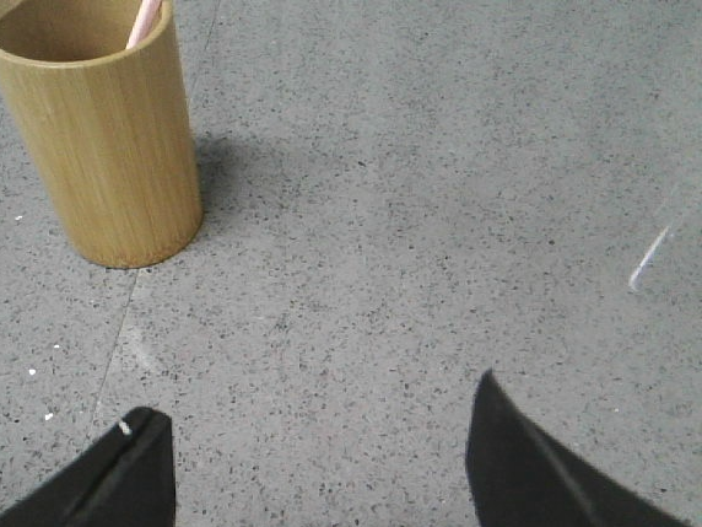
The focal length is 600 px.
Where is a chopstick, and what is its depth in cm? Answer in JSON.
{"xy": [144, 21], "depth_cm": 27.4}
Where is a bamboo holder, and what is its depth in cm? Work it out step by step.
Pixel: (101, 148)
Endpoints: (24, 139), (186, 114)
Size in the image = √((186 - 24)² + (139 - 114)²) = 164 px
Physical size ≈ 7.4 cm
Distance = focal length × physical size / size in the image = 600 × 7.4 / 164 = 27.1 cm
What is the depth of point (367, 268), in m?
0.345
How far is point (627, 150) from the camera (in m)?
0.408
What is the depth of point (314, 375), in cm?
30.4
